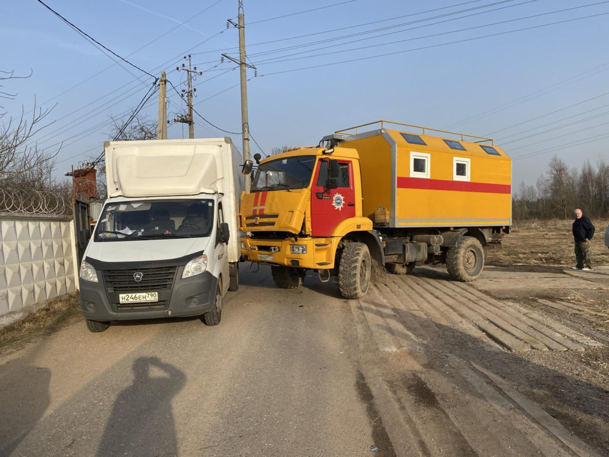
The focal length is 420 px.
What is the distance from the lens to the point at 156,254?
20.0 ft

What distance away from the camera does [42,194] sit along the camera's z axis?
8.02m

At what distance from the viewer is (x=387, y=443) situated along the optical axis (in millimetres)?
3297

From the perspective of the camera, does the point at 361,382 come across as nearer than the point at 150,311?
Yes

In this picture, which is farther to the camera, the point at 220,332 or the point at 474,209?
the point at 474,209

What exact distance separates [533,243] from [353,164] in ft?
66.3

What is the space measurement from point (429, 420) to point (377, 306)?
4583 mm

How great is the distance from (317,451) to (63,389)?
9.71ft

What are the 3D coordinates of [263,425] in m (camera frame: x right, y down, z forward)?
(-0.35, 1.69, 3.60)

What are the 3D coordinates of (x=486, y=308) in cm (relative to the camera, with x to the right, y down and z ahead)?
(345, 152, 798)

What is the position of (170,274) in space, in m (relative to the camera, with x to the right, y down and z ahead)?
(-1.89, 0.65, 5.93)

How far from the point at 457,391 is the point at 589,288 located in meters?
7.24

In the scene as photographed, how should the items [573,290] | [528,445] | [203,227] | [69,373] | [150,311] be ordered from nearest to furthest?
1. [528,445]
2. [69,373]
3. [150,311]
4. [203,227]
5. [573,290]

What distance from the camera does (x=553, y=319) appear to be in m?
7.01

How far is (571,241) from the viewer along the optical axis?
958 inches

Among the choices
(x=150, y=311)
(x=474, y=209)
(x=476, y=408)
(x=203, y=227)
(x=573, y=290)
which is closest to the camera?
(x=476, y=408)

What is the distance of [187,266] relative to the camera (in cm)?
604

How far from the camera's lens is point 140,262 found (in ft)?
19.3

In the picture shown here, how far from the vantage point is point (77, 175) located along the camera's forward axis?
2303 centimetres

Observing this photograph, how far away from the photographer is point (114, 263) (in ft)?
19.3

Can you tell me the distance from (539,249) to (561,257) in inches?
156

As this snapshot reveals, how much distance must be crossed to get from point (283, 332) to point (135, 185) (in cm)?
374

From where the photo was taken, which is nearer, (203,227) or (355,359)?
(355,359)
